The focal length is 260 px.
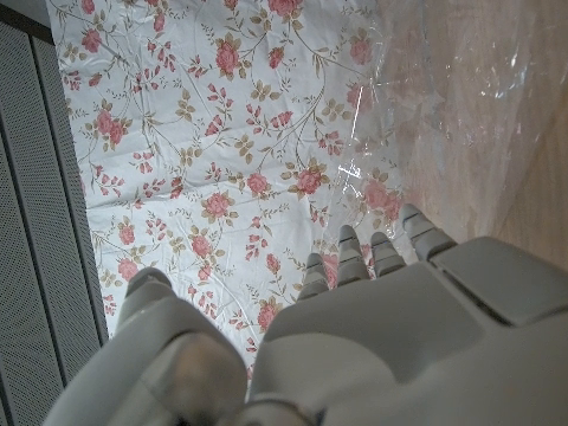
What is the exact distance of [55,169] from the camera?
141.2 cm

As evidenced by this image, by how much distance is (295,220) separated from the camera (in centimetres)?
63.6

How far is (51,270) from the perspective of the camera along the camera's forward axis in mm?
1286

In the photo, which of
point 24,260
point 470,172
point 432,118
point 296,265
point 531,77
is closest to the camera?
point 531,77

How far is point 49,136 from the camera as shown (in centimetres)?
142.8

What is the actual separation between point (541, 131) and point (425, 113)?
0.213 metres

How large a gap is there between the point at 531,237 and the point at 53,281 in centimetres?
166.1

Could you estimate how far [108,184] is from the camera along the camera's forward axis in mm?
776

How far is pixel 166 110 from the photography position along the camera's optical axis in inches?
28.18

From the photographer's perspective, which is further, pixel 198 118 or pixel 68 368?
pixel 68 368

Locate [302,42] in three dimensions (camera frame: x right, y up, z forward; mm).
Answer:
(46, 361, 613)

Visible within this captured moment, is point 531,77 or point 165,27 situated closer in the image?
point 531,77

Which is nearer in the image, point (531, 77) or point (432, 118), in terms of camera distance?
point (531, 77)

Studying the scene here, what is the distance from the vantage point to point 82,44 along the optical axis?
0.787 m

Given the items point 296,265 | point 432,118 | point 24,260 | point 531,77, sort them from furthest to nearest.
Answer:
point 24,260 → point 296,265 → point 432,118 → point 531,77

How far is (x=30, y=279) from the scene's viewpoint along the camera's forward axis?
1209mm

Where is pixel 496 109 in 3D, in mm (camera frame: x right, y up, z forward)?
(144, 64, 167)

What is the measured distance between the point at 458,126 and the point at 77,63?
38.18 inches

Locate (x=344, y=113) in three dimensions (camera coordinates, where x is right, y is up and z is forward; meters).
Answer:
(0.144, 0.212, 0.603)

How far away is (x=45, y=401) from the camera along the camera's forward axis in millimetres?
1181

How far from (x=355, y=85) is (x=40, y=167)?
4.930 feet

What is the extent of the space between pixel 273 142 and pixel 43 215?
50.03 inches

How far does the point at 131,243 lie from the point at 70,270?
869 millimetres
